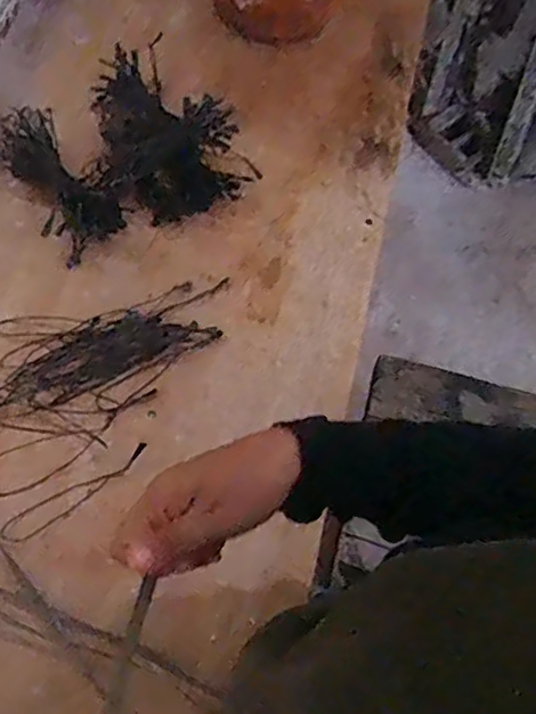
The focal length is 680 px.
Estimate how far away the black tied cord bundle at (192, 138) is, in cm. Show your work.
Endpoints: (104, 61), (236, 198)
Real size ≈ 20.1 cm
Size in the image = √((236 − 104)² + (198 − 61)²) = 190 px
Depth = focal length × real size ÷ size in the image = 680 × 20.1 ÷ 190 = 71.9 cm
